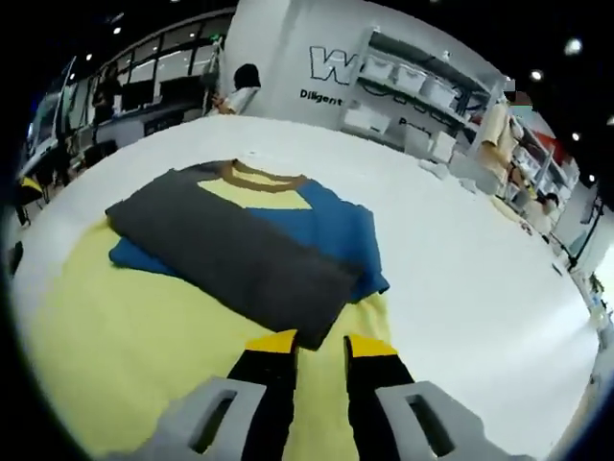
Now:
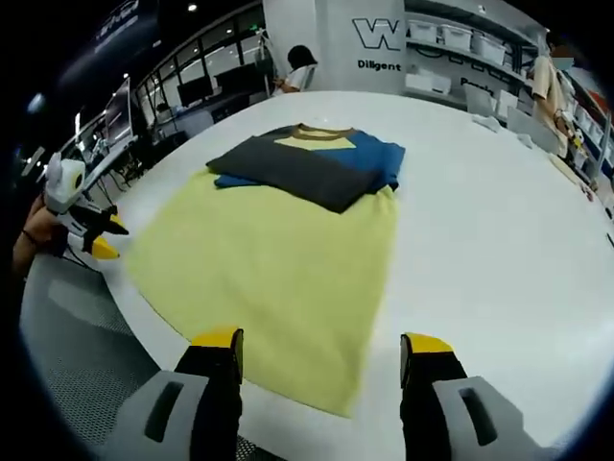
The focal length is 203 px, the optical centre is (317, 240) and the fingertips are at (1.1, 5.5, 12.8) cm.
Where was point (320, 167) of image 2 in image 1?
[263, 245]
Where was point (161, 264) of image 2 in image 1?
out of view
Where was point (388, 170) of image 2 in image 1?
[372, 261]
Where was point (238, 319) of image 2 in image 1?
out of view
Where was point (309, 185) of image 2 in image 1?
[250, 289]
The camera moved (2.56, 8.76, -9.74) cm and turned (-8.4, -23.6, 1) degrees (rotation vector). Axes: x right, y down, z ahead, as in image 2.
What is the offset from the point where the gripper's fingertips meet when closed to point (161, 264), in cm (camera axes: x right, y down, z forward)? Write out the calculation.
Same point in image 1: out of view, so can't triangulate
Depth ~ 20.1 cm
Right of the camera ~ -19.8 cm
Down from the camera ~ 3.0 cm
Offset = (right, down, depth) - fingertips = (-19.8, 3.0, 20.1) - (1.1, 5.5, 12.8) = (-20.9, -2.5, 7.3) cm
Is that point where the fingertips would close? no
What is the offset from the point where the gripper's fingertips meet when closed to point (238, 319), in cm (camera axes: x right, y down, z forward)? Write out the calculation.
Same point in image 1: out of view, so can't triangulate
Depth ~ 15.3 cm
Right of the camera ~ -6.7 cm
Down from the camera ~ 6.6 cm
Offset = (right, down, depth) - fingertips = (-6.7, 6.6, 15.3) - (1.1, 5.5, 12.8) = (-7.8, 1.1, 2.5) cm
Is that point where the fingertips would close? no
